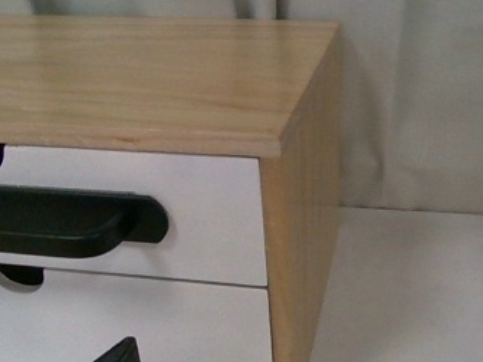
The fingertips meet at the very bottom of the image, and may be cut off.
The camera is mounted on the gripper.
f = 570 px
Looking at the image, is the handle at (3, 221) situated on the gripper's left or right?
left
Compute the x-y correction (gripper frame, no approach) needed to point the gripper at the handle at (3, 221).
left: 17.5 cm; down: 8.0 cm
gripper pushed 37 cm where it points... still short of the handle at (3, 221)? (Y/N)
N
